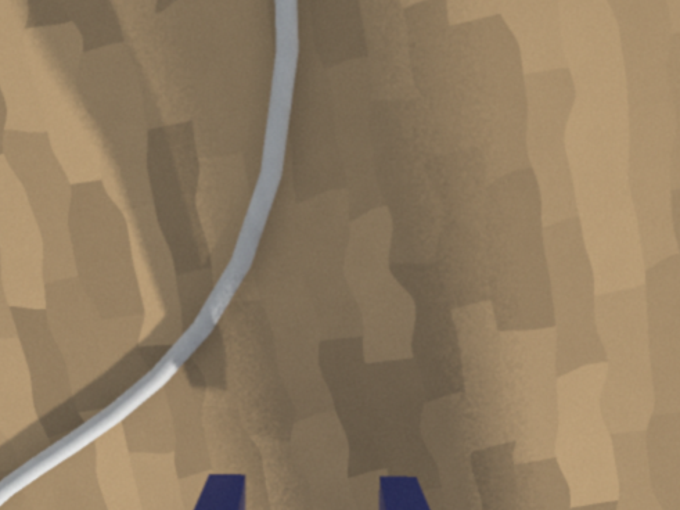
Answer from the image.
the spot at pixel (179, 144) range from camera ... 13.9 centimeters.
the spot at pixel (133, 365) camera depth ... 14.9 centimeters.
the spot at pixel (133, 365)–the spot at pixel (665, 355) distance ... 13.4 centimeters.
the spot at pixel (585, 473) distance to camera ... 15.6 centimeters.
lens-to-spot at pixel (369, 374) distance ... 15.0 centimeters.
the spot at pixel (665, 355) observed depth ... 15.0 centimeters.
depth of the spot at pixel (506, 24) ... 13.4 centimeters.
